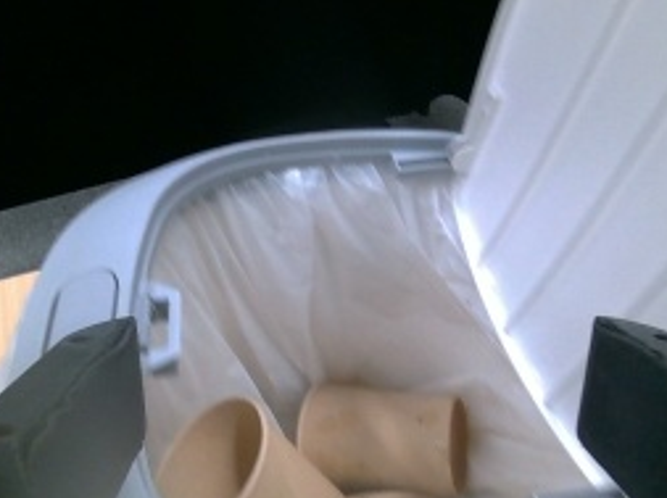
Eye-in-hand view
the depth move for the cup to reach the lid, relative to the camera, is closer
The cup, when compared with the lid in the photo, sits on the left.
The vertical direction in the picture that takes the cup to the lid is up.
